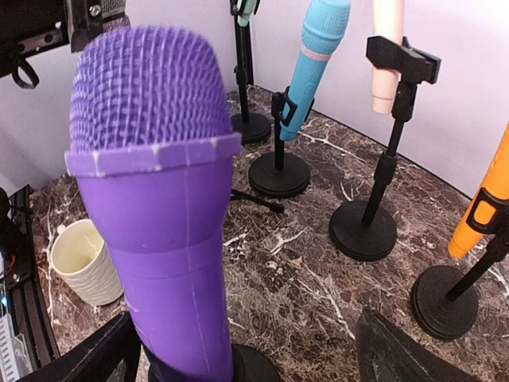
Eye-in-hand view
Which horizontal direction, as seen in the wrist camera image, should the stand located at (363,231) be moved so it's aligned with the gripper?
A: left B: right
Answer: A
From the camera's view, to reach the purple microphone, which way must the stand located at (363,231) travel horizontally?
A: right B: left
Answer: B
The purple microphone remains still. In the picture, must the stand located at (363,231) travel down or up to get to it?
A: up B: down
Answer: A
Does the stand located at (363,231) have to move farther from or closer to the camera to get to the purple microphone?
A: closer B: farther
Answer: A
